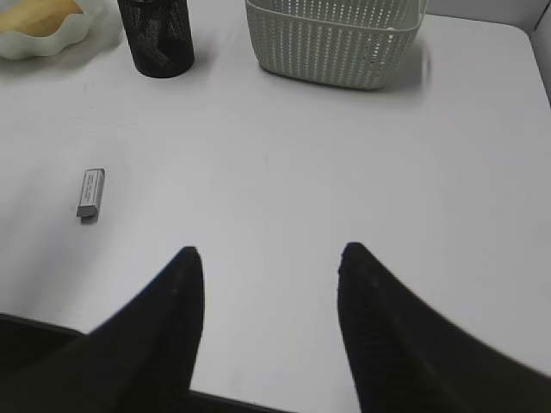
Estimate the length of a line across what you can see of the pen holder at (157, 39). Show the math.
True size ≈ 7.1 cm
Edges: (128, 41), (190, 32)
Apparent size = √((190 − 128)² + (41 − 32)²) = 63 px
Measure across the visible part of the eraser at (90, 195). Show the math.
True size ≈ 5.5 cm
Edges: (86, 222), (95, 168)
Apparent size = √((95 − 86)² + (222 − 168)²) = 55 px
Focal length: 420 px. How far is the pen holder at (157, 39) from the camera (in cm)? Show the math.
Distance from the camera = focal length × true size ÷ apparent size = 420 × 7.1 ÷ 63 = 47.3 cm
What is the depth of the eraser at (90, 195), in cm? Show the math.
Distance from the camera = focal length × true size ÷ apparent size = 420 × 5.5 ÷ 55 = 42.0 cm
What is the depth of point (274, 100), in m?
0.502
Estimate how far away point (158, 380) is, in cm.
7.6
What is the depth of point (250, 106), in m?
0.494
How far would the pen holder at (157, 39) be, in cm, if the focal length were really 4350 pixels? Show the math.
Distance from the camera = focal length × true size ÷ apparent size = 4350 × 7.1 ÷ 63 = 490.2 cm
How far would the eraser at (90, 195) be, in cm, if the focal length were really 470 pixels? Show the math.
Distance from the camera = focal length × true size ÷ apparent size = 470 × 5.5 ÷ 55 = 47.0 cm
